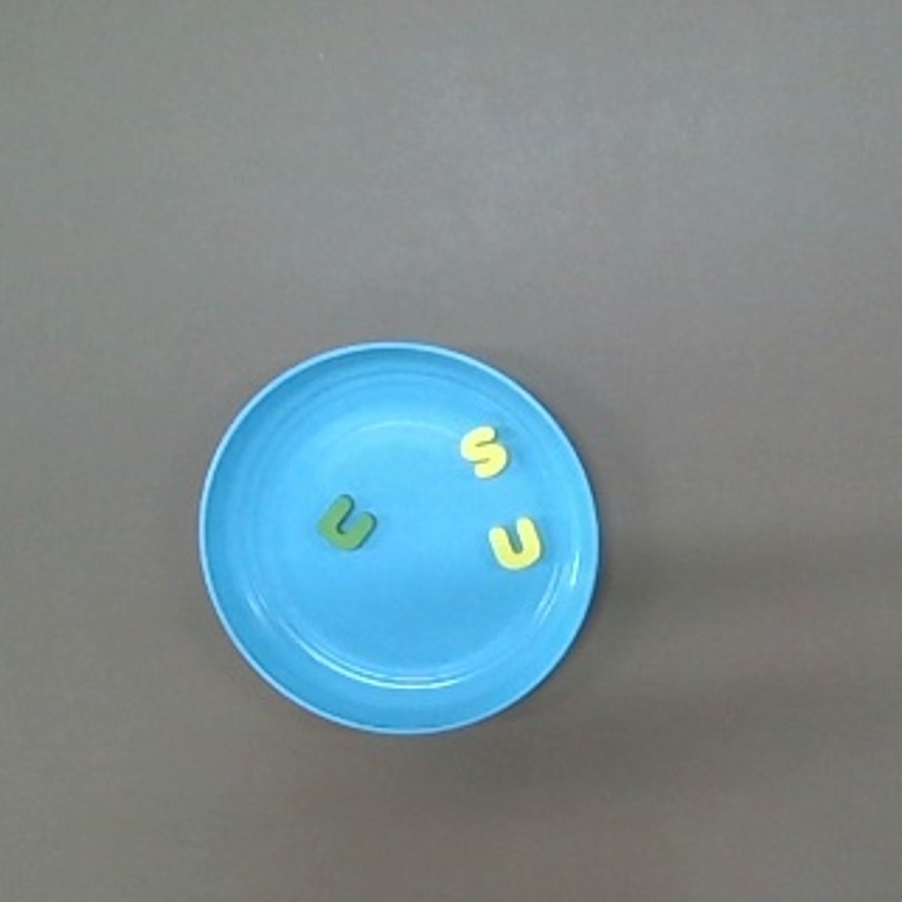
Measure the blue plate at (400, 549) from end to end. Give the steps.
Physical size: about 19.6 cm
Opposite edges: (203, 538), (597, 538)
Size in pixels = 597 - 203 = 394 px
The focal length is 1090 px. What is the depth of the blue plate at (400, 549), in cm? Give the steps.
Depth = focal length * physical size / size in pixels = 1090 * 19.6 / 394 = 54.2 cm
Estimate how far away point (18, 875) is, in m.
0.61
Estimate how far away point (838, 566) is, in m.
0.56
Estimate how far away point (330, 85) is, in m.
0.52
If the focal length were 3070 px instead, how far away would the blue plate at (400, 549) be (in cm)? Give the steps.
Depth = focal length * physical size / size in pixels = 3070 * 19.6 / 394 = 152.7 cm
